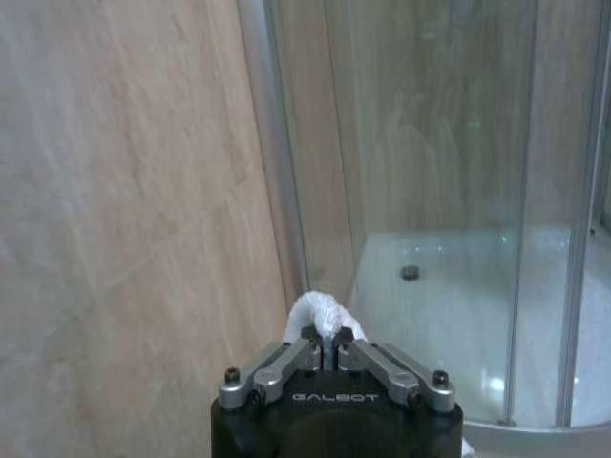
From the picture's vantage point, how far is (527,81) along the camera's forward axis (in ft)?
1.273

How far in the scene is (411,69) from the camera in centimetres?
42.5

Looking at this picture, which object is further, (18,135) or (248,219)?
(248,219)

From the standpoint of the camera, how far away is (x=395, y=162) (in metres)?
0.468

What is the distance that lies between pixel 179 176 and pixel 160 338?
0.404 feet

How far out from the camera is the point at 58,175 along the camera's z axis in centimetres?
21.6

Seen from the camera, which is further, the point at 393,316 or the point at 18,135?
the point at 393,316

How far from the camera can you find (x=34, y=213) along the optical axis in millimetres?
202

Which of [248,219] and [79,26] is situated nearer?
[79,26]

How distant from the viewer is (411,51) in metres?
0.419

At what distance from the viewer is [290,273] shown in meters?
0.545

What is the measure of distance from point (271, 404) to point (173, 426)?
246 mm

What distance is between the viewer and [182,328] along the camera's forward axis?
32.4cm

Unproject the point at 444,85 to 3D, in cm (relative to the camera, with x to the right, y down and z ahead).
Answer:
(18.2, -14.9, 41.8)

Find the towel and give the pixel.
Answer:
(318,310)

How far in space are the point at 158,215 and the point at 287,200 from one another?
0.245 m

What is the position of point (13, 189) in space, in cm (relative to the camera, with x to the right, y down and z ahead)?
(-18.5, -2.0, 19.2)

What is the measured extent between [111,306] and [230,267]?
6.48 inches
